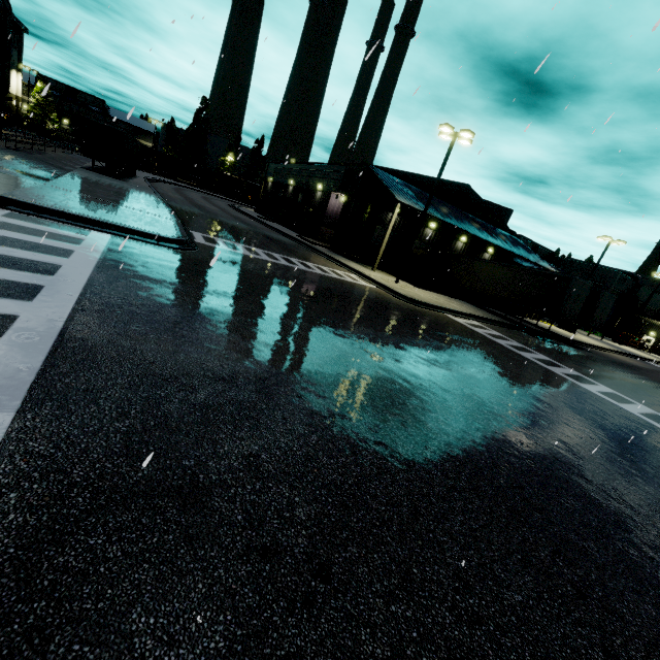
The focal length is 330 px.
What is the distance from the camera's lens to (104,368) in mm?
4242

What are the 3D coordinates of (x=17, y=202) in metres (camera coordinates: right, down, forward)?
(-9.20, -3.74, 9.70)

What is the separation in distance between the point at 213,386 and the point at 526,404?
7847 millimetres

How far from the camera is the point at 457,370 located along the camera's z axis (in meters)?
9.34

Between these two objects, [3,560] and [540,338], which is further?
[540,338]

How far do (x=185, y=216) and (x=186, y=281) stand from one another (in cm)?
1507

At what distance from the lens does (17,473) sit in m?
2.65

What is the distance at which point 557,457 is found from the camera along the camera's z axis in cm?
623

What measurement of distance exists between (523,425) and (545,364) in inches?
364

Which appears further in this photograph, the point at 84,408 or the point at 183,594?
the point at 84,408

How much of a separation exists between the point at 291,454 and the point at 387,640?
75.3 inches

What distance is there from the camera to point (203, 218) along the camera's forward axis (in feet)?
78.1

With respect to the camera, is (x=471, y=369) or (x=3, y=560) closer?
(x=3, y=560)

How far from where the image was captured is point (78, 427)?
128 inches

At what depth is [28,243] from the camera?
748cm

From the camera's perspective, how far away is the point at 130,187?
24375 millimetres

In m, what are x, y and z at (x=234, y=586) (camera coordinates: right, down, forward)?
(-0.70, 1.87, 2.41)

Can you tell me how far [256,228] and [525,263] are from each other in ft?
118

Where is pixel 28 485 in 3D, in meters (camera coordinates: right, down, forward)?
(-2.37, 1.22, 2.59)

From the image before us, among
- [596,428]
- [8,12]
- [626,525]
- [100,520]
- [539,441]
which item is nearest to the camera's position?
[100,520]

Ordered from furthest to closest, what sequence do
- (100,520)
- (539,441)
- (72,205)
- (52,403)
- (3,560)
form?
(72,205) > (539,441) > (52,403) > (100,520) > (3,560)

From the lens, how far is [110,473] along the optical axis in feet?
9.56

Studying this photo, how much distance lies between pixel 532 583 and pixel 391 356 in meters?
5.60
